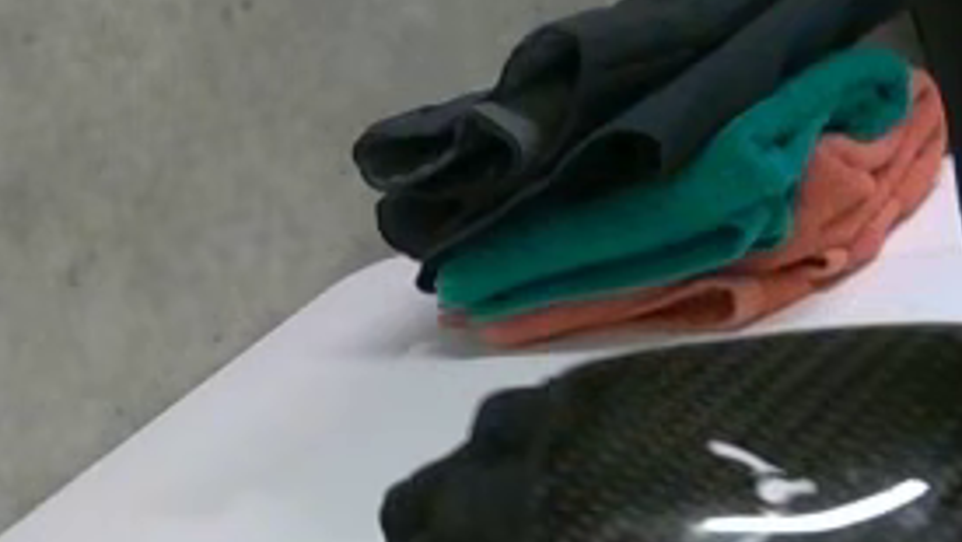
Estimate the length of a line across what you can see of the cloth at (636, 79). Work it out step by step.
Real size ≈ 7.8 cm
Endpoints: (602, 7), (678, 169)
Size in pixels = sqrt((678 - 602)^2 + (169 - 7)^2) = 179 px
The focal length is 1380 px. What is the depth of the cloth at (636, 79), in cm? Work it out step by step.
Depth = focal length * real size / size in pixels = 1380 * 7.8 / 179 = 60.1 cm
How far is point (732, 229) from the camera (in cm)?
59.6
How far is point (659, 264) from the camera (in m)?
0.625
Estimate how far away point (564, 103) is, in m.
0.605
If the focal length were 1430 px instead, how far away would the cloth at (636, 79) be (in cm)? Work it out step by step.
Depth = focal length * real size / size in pixels = 1430 * 7.8 / 179 = 62.3 cm
